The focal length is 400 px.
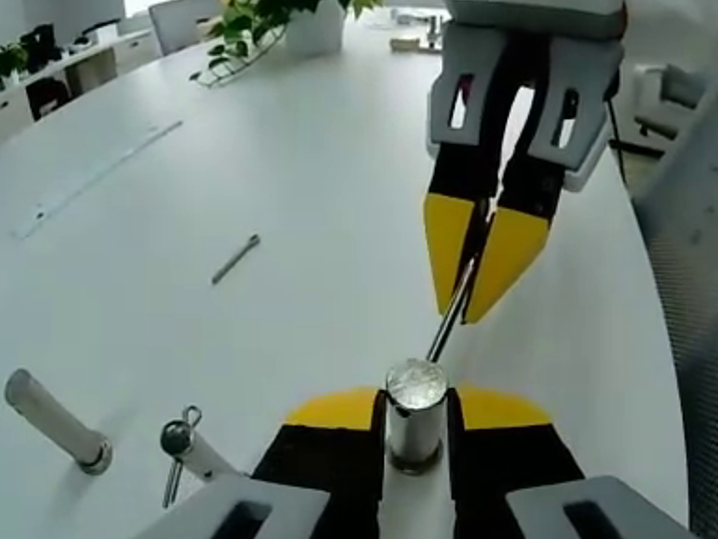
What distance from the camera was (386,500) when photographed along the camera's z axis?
15.0cm

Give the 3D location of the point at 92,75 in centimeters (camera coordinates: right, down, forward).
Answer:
(-231.5, -148.6, 245.3)

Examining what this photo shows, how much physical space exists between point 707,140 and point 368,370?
312 millimetres

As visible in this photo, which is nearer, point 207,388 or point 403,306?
point 207,388

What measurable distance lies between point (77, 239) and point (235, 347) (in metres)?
0.227

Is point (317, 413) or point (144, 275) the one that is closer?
point (317, 413)

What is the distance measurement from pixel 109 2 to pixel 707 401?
483.0 cm

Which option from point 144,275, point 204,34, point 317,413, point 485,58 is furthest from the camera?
point 204,34

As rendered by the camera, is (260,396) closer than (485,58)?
No

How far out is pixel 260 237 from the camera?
11.49 inches

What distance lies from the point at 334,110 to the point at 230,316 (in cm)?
34.6

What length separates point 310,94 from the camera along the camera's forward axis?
1.807 ft

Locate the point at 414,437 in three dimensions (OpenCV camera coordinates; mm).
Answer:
(19, 62, 135)

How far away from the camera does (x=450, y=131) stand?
150 mm

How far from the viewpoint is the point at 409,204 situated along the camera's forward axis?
0.313 meters

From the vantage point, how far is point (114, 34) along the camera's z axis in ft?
8.411

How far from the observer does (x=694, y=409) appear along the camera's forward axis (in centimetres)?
19.4

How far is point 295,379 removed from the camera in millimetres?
201

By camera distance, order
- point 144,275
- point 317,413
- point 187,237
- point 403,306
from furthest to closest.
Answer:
point 187,237, point 144,275, point 403,306, point 317,413

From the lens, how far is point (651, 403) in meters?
0.160

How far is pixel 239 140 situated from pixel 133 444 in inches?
14.17

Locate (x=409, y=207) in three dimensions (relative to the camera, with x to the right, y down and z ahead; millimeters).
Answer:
(40, -49, 310)

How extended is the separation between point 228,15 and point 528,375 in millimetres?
820
